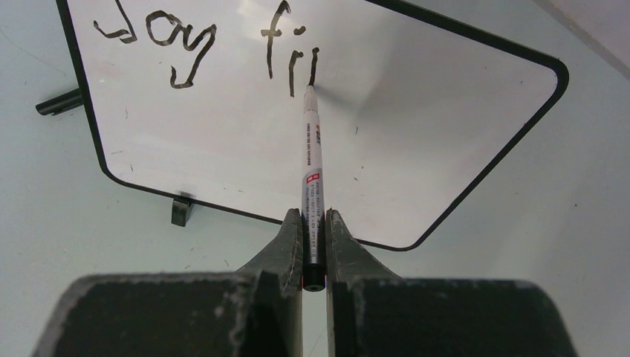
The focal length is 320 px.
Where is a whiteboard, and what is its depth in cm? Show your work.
Position in the image: (436, 92)
Opposite edges: (70, 47), (506, 151)
Size in pixels = √((506 − 70)² + (151 − 47)²) = 448 px
Real size ≈ 30.0 cm
Depth = focal length × real size ÷ size in pixels = 320 × 30.0 ÷ 448 = 21.4 cm
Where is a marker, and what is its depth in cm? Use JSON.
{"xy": [309, 187], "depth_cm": 13.3}
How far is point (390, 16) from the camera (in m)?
0.171
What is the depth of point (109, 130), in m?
0.244
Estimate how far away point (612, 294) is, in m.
0.378
